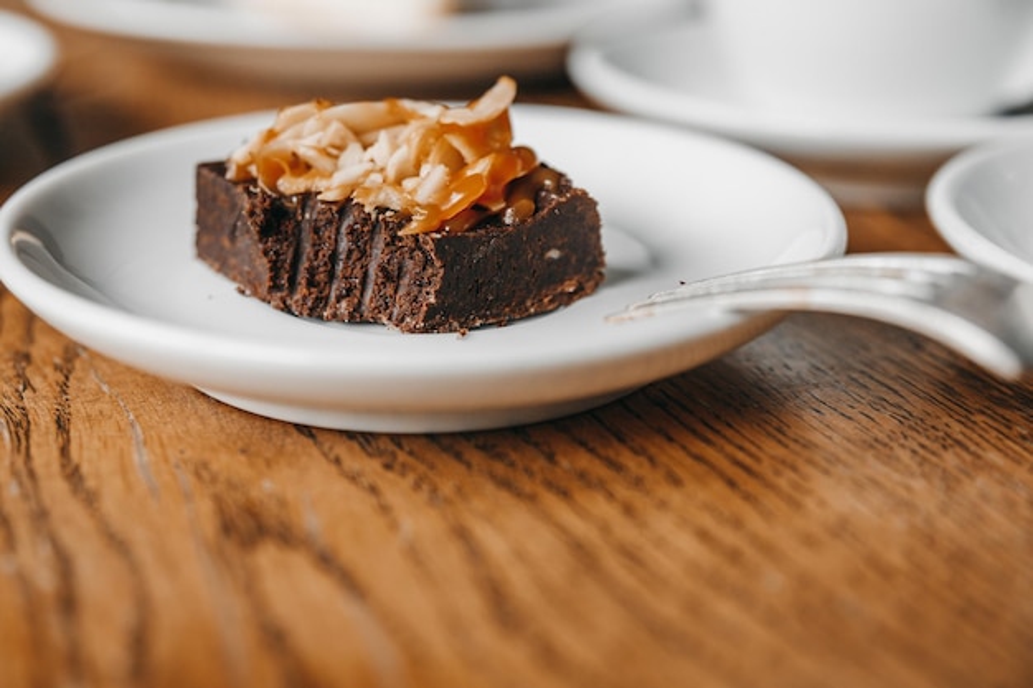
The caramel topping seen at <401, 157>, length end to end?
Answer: 5.3cm.
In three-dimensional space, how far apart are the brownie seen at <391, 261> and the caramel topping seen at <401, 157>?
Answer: 1.8cm.
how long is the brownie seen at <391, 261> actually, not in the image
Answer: 7.0cm.
